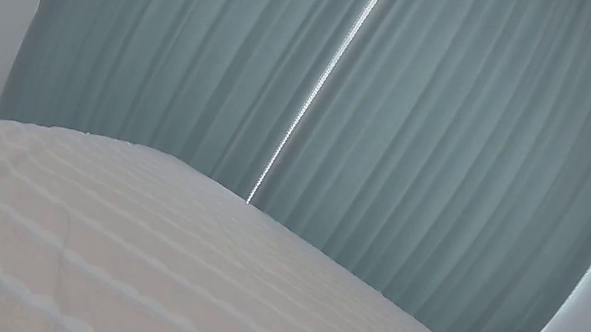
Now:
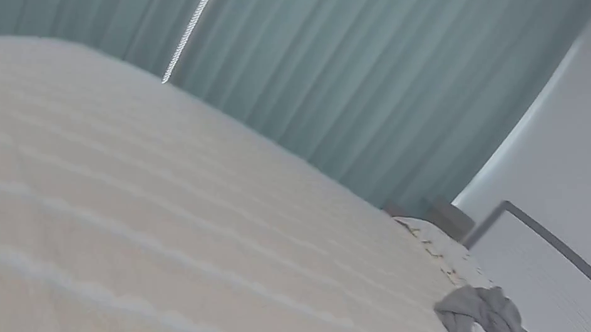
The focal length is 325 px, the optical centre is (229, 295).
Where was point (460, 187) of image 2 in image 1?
[542, 322]
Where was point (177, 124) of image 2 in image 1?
[251, 246]
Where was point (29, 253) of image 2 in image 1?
out of view
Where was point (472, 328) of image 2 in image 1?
out of view
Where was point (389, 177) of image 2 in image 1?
[466, 312]
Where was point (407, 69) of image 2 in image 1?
[487, 198]
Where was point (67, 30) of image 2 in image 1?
[163, 140]
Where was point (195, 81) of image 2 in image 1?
[276, 203]
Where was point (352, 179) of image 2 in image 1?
[427, 313]
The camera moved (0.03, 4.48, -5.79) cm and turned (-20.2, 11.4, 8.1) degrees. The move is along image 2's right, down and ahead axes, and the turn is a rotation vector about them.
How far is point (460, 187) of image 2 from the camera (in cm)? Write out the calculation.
Match in image 1: (542, 322)
Lens distortion: too large to triangulate
Depth by eye ≈ 166.0 cm
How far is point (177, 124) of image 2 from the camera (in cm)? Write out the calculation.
Match in image 1: (251, 246)
Lens distortion: too large to triangulate
Depth by eye ≈ 59.6 cm
